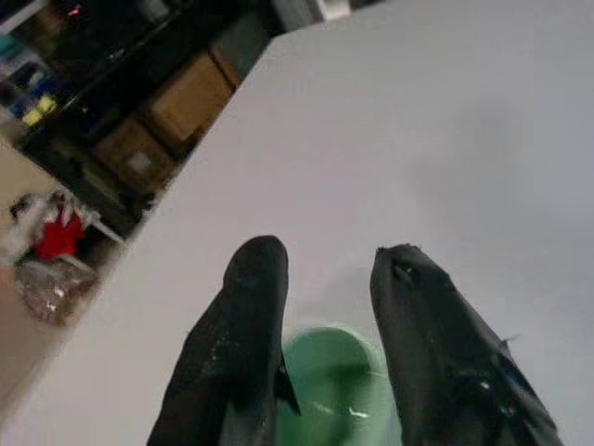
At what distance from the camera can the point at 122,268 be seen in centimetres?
55.0

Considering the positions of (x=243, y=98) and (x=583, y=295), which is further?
(x=243, y=98)

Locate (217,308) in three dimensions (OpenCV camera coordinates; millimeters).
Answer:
(-15, 16, 71)

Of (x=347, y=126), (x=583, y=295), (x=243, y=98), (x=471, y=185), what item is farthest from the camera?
(x=243, y=98)

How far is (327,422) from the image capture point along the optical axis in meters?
0.25

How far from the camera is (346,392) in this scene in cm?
25.2

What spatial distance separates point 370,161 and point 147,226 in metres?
0.36

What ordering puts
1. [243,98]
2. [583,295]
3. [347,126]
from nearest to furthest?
[583,295] → [347,126] → [243,98]

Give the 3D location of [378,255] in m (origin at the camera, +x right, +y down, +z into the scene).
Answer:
(0.021, 0.008, 0.096)

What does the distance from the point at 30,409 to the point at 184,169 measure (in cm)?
39.5

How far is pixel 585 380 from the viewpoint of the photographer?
23.5 cm

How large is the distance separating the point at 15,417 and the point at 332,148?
1.694 feet

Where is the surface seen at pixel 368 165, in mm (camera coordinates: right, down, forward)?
(83, -68, 434)

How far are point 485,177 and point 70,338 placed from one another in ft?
1.80

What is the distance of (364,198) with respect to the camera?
40.7 centimetres

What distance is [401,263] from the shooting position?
0.08m

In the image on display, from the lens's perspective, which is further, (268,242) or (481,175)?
(481,175)

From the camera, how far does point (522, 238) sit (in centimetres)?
30.3

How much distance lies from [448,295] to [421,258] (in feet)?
0.04

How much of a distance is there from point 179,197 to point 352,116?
295 mm

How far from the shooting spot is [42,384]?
47.7 cm

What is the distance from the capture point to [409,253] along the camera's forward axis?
0.08m
